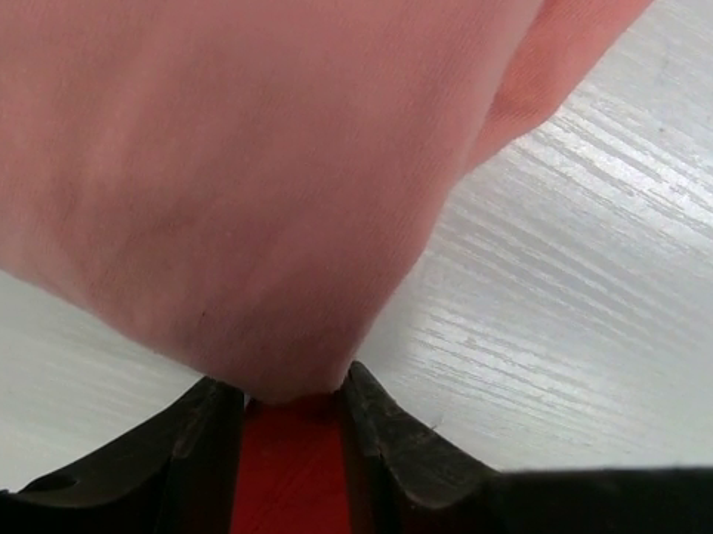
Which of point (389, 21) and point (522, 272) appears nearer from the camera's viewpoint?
point (389, 21)

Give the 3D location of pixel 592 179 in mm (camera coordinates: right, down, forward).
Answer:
(50, -18, 128)

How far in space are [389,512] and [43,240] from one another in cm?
7.2

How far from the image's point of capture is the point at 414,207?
0.09 m

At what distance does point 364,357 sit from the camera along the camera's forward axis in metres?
0.14

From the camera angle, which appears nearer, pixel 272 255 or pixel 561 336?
pixel 272 255

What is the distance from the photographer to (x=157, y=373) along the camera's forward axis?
143 millimetres

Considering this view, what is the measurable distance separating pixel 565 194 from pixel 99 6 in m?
0.10

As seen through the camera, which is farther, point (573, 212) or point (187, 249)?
point (573, 212)

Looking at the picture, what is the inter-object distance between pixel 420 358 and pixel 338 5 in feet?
0.29

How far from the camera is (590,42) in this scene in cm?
10.9

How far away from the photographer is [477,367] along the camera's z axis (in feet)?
0.48

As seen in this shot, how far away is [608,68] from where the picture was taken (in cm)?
11.9

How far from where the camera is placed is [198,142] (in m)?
0.09

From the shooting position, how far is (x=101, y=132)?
0.09 metres

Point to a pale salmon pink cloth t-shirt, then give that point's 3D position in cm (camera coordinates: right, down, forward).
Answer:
(207, 130), at (-2.3, -2.1, 8.9)

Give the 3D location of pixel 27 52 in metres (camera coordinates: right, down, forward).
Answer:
(-0.050, -0.033, 0.086)

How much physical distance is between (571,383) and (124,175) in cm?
11.7
